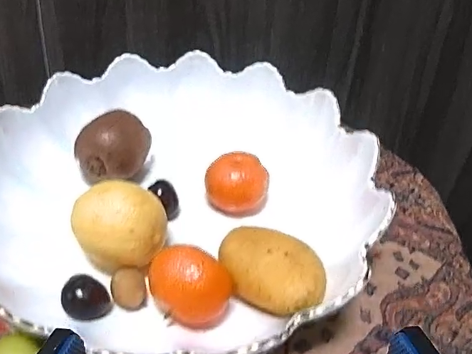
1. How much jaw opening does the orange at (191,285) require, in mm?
47 millimetres
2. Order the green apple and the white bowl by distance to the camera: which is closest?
the green apple
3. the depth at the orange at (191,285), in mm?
226 millimetres
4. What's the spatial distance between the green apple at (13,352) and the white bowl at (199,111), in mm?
251 millimetres
